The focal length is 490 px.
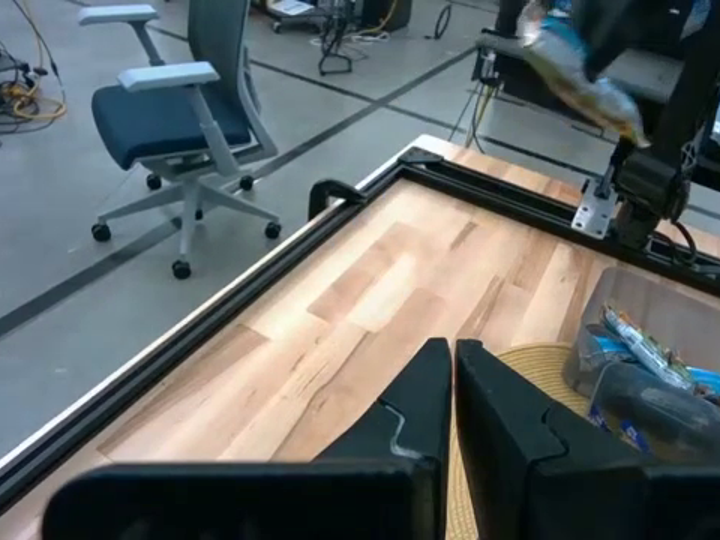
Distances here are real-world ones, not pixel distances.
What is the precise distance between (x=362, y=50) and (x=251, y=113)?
269.5 centimetres

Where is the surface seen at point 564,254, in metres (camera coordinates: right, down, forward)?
(0.294, -0.023, 0.673)

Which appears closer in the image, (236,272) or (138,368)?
(138,368)

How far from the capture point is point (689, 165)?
0.581 m

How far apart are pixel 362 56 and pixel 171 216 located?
2448 millimetres

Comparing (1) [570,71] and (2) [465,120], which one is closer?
(1) [570,71]

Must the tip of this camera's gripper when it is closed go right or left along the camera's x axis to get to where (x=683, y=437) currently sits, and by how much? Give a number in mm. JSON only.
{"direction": "right", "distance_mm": 269}

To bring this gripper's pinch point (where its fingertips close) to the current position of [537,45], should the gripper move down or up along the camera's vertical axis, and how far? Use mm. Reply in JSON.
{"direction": "up", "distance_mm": 168}

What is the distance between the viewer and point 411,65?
12.606ft

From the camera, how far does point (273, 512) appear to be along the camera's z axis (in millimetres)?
36

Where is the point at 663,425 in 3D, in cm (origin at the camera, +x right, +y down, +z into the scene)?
(27.6, 14.1, 41.2)

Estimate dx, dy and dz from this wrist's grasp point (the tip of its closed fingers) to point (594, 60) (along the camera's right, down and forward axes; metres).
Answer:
(0.135, -0.159, 0.200)

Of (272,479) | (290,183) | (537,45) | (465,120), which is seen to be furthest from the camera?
(465,120)

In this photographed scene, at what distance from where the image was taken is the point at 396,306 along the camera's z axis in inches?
22.35

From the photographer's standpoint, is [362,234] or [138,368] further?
[362,234]

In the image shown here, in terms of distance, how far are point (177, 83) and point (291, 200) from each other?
36.20 inches

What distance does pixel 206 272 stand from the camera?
1.838 m

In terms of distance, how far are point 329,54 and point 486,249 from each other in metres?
3.490

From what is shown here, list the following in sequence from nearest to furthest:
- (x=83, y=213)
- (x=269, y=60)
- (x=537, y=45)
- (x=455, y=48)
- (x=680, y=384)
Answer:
(x=537, y=45) → (x=680, y=384) → (x=83, y=213) → (x=269, y=60) → (x=455, y=48)

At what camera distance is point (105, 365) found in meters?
1.500

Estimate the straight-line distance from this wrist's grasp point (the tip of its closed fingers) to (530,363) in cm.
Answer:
44.3

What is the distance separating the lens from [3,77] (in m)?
2.777

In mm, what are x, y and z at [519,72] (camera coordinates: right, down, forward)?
(332, -411, 982)

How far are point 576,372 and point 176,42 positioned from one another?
3921 millimetres

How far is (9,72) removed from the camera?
2.809m

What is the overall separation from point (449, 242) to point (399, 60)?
141.74 inches

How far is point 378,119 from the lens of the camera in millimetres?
3010
